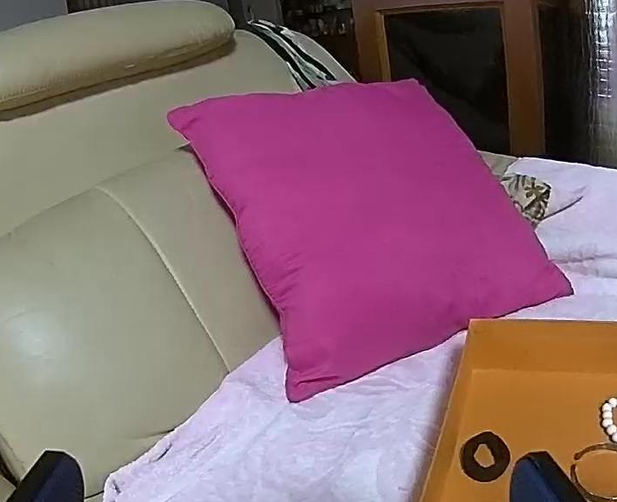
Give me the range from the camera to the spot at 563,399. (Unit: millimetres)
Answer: 460 millimetres
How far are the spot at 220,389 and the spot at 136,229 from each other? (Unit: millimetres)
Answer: 201 millimetres
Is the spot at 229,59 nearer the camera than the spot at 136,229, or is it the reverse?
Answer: the spot at 136,229
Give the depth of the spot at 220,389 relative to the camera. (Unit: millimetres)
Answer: 554 millimetres
